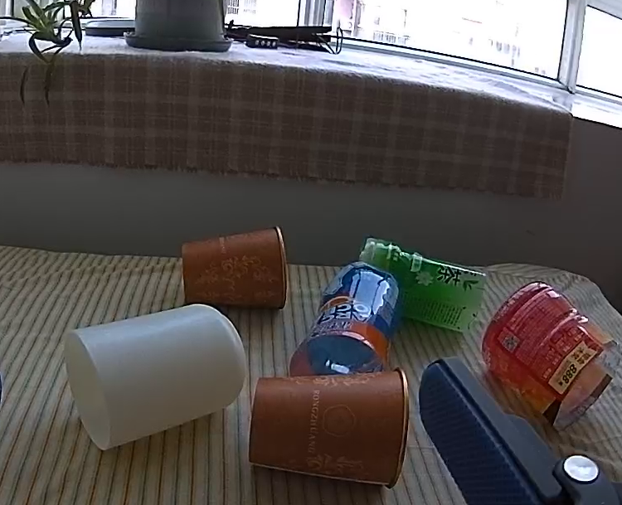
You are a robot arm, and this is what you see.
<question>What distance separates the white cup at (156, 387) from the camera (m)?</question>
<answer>approx. 0.261 m</answer>
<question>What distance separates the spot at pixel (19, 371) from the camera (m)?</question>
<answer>approx. 0.307 m</answer>
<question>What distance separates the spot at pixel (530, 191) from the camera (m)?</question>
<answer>approx. 0.679 m</answer>
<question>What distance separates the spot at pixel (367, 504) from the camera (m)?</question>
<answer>approx. 0.273 m</answer>
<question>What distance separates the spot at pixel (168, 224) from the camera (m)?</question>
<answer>approx. 0.592 m</answer>
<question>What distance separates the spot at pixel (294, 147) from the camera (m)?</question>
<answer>approx. 0.585 m</answer>
